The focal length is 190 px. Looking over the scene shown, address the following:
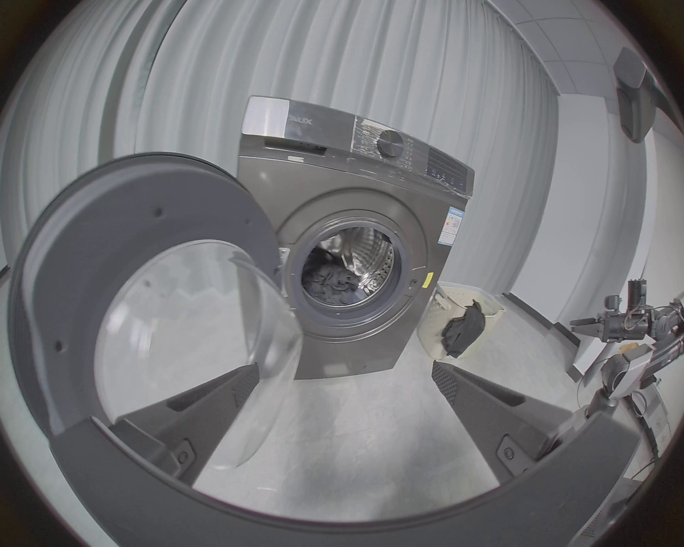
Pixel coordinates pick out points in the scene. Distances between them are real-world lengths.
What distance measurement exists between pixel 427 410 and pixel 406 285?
1.809 feet

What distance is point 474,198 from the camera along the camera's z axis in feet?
3.75

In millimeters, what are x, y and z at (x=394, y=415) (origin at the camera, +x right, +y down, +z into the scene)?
(202, 547, 582)

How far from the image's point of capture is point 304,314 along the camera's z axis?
507 mm

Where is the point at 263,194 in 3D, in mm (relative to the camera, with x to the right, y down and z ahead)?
(-158, -157, 340)

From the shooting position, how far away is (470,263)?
1.47 meters

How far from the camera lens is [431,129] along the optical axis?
0.86 meters

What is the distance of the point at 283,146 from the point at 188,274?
28.8 centimetres

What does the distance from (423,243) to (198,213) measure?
0.51m

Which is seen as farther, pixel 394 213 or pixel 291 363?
pixel 394 213

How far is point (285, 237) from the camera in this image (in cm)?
40.1

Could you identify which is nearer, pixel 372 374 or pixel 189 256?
pixel 189 256

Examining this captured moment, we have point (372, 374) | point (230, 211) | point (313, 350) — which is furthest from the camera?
point (372, 374)

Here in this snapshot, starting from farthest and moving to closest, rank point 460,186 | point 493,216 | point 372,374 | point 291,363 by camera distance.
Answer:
point 493,216 → point 372,374 → point 460,186 → point 291,363

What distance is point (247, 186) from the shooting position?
0.32m

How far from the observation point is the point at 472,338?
2.332ft

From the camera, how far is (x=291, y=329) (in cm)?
30.5

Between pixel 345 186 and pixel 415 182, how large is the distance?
0.568 ft

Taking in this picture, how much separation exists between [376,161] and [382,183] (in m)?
0.05

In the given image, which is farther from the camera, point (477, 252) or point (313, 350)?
point (477, 252)

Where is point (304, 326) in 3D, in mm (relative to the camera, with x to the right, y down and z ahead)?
(-111, 160, 527)

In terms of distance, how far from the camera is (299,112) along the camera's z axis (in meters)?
0.28

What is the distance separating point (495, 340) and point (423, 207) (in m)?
1.35
